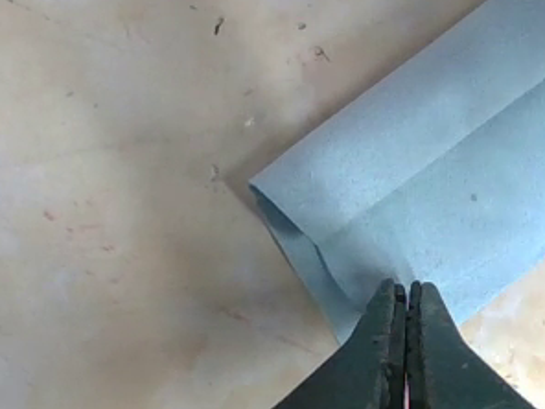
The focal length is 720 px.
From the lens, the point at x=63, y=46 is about 12.9 centimetres away.
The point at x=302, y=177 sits 13.8 centimetres from the camera.
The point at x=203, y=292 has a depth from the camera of 14.1 centimetres.
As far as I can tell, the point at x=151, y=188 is 13.6 centimetres from the camera.
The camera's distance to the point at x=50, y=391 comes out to 13.6 centimetres.
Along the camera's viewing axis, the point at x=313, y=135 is 14.0 centimetres out.
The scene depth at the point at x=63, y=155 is 13.1 centimetres.
